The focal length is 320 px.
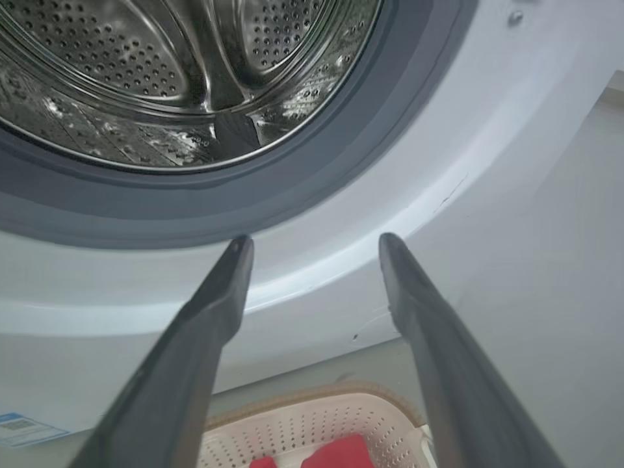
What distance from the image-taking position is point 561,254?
2.158 ft

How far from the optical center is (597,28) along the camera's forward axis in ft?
0.582

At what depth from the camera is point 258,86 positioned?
55.2cm

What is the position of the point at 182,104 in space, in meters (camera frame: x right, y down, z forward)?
(-0.221, -0.220, 0.544)

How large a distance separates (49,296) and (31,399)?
159 millimetres

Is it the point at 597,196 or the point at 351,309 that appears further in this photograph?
the point at 597,196

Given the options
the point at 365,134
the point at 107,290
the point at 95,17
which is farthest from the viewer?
the point at 95,17

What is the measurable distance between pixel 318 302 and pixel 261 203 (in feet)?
0.442

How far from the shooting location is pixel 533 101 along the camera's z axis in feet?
0.701

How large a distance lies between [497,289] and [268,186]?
0.539m

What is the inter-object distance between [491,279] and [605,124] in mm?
952

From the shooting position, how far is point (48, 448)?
418 mm

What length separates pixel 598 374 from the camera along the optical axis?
0.487 metres

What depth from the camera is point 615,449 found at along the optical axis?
16.32 inches

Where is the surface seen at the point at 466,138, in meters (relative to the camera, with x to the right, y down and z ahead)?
(0.120, -0.075, 0.242)

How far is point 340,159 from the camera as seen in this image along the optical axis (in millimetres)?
229

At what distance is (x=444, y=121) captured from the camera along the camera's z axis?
228 millimetres

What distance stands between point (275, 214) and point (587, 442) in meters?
0.546

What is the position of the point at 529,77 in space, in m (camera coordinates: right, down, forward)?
(0.149, -0.108, 0.208)

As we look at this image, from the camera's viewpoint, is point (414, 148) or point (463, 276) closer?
point (414, 148)

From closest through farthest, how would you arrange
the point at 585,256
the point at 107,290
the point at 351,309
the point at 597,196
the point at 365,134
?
the point at 365,134 < the point at 107,290 < the point at 351,309 < the point at 585,256 < the point at 597,196

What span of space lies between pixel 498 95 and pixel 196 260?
261 millimetres

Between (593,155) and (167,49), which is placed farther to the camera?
(593,155)
